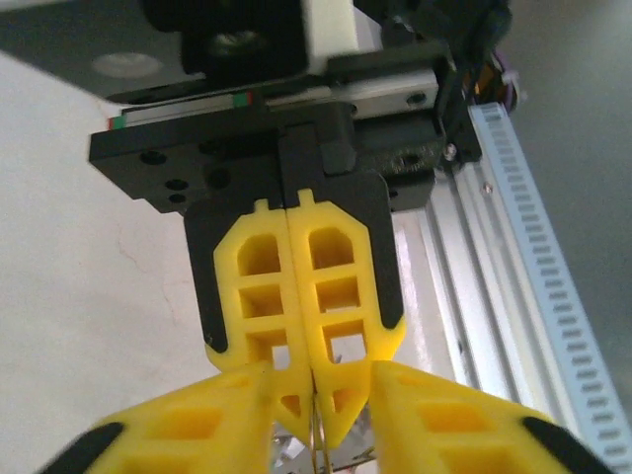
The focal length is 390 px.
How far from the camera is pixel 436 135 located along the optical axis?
0.399 feet

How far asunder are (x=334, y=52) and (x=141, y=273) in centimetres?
28.2

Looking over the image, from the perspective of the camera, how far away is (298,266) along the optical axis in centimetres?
9.6

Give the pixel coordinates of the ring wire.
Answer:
(318, 439)

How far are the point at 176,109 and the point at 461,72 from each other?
0.32 meters

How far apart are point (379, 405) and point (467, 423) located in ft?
0.06

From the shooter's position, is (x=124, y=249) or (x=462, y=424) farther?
(x=124, y=249)

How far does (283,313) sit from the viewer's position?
0.315 feet

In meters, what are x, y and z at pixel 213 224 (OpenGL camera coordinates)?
(-0.026, 0.003, -0.098)

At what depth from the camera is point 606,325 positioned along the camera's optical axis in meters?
0.33

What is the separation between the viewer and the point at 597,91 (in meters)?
0.44

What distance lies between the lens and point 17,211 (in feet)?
1.11

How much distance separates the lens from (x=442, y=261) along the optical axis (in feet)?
1.14

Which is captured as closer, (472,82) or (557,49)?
(472,82)

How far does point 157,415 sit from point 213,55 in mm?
67

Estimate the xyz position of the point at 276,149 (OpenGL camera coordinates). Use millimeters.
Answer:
(-11, 23, -103)

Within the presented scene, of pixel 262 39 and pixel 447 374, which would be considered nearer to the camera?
pixel 262 39

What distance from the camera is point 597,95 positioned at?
1.440 feet
